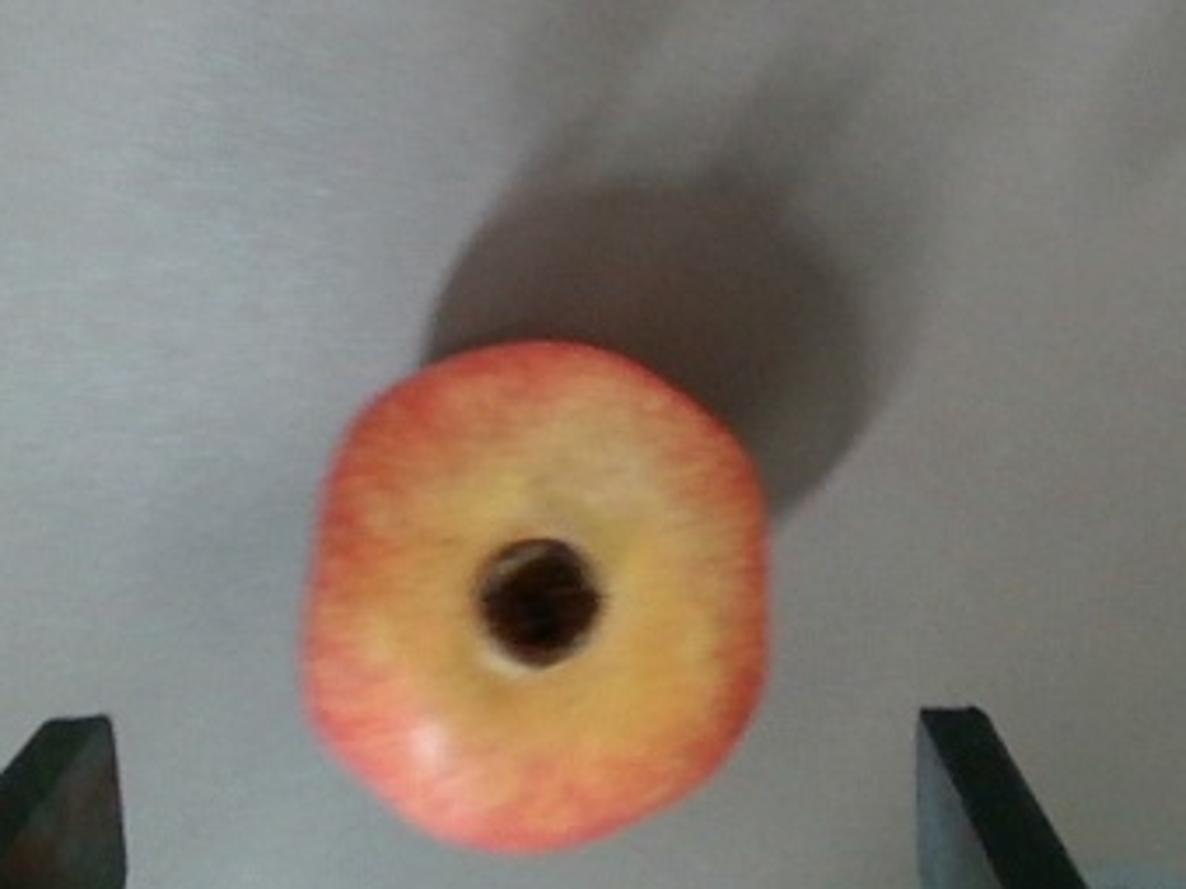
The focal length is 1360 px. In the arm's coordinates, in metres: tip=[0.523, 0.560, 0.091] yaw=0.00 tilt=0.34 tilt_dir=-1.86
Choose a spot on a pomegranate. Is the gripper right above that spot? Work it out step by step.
Pomegranate: pixel (533, 586)
Spot straight below the gripper: (551, 581)
Error right in the picture ≈ -0.002 m
Error up in the picture ≈ -0.001 m
Picture right, in the arm's axes = (cos(yaw), sin(yaw)) = (cos(0.00), sin(0.00)) = (1.000, 0.000)
Picture up, in the arm's axes = (-sin(yaw), cos(yaw)) = (0.000, 1.000)
Move = error right × picture right + error up × picture up = -0.002 × (1.000, 0.000) + (-0.001) × (0.000, 1.000) = (-0.002, -0.001) m
New position = tip + move = (0.523, 0.560) + (-0.002, -0.001) = (0.521, 0.559) m
Length of the move = √((-0.002)² + (-0.001)²) = 0.002 m
Lined up (within 0.02 m)? 0.002 < 0.02, so yes
